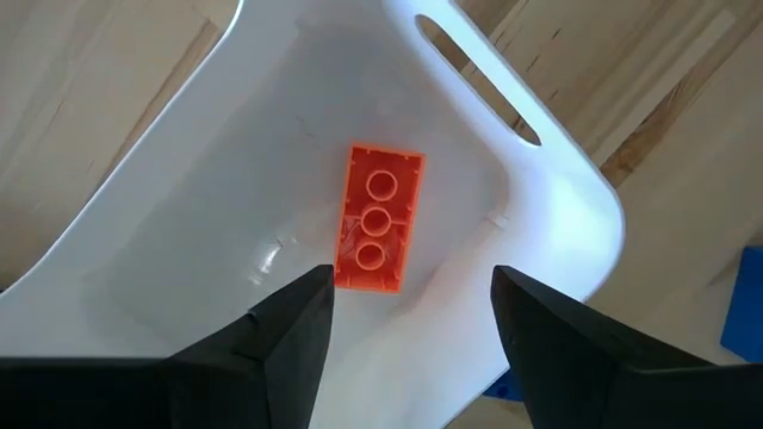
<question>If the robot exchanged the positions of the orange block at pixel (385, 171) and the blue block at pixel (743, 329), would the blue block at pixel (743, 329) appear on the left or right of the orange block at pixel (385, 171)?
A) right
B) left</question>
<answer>B) left</answer>
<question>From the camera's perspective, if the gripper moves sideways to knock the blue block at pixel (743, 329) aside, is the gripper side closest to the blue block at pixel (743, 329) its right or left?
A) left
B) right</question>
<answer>B) right</answer>
